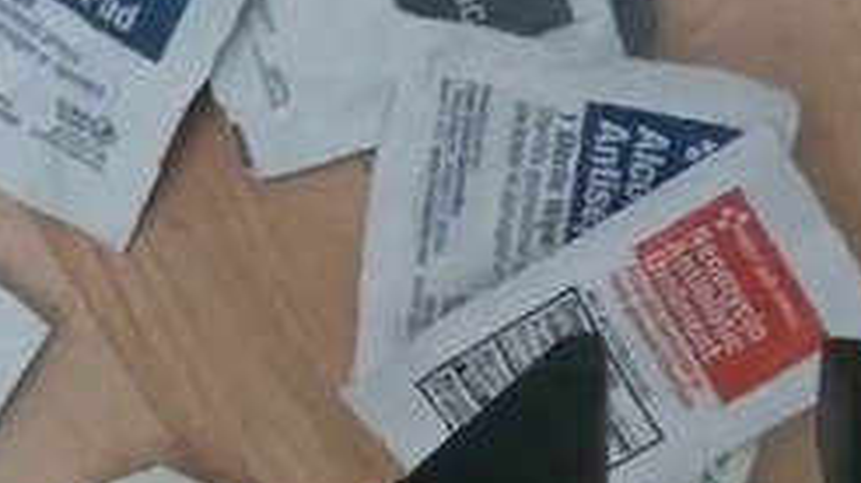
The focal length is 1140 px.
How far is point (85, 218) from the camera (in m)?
0.149
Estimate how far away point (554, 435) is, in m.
0.083
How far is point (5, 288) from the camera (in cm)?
15.3
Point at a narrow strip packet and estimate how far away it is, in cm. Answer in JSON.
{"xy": [712, 274], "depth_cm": 13.7}
